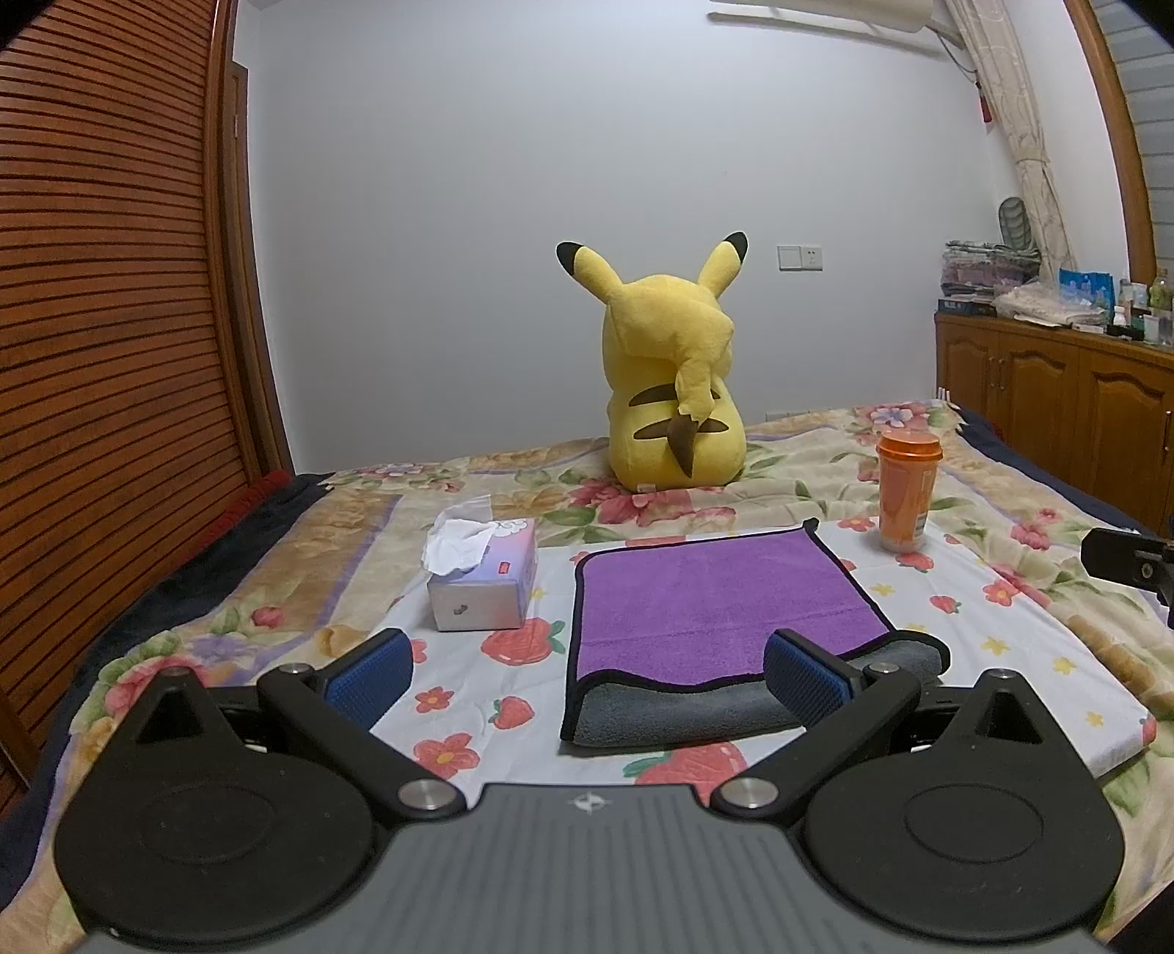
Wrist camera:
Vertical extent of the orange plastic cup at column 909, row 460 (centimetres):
13.9
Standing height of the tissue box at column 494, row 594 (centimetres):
6.2
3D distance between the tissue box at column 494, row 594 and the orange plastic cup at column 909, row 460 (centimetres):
46.3
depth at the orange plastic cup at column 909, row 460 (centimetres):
53.0
